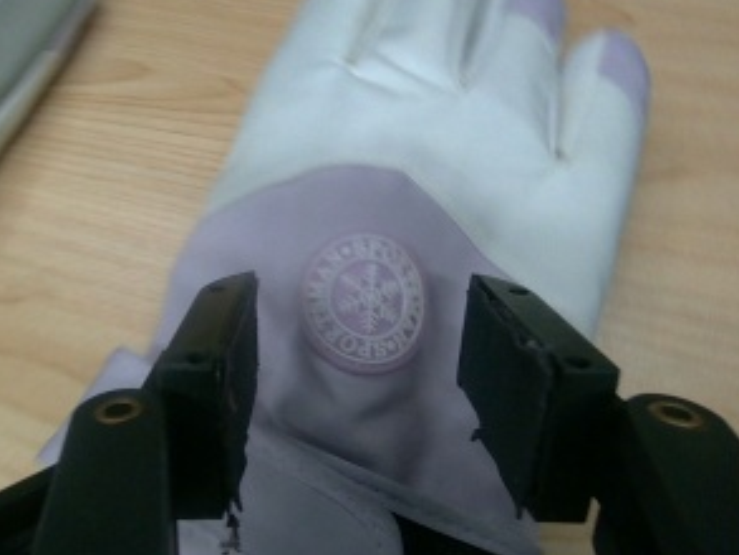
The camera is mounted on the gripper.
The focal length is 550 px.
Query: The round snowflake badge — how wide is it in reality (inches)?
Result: About 1.1 inches.
